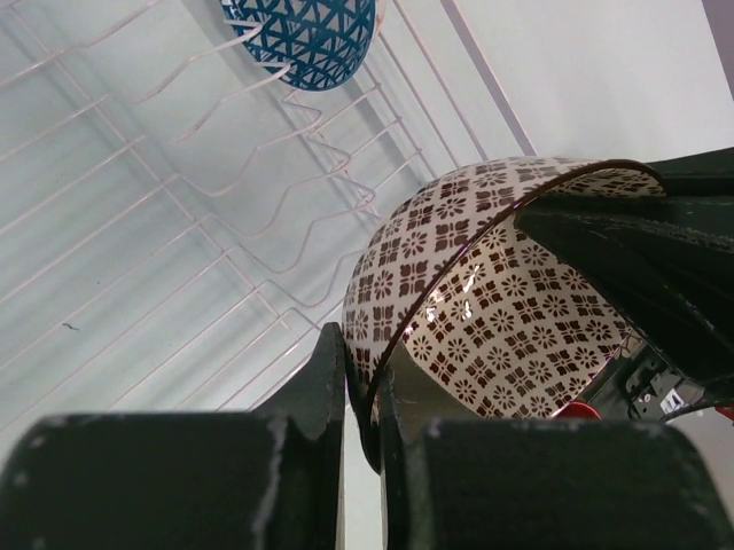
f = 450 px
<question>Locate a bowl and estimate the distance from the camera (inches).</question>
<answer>(x=493, y=298), 7.1 inches</answer>
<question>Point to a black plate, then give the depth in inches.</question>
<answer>Can't see any black plate.</answer>
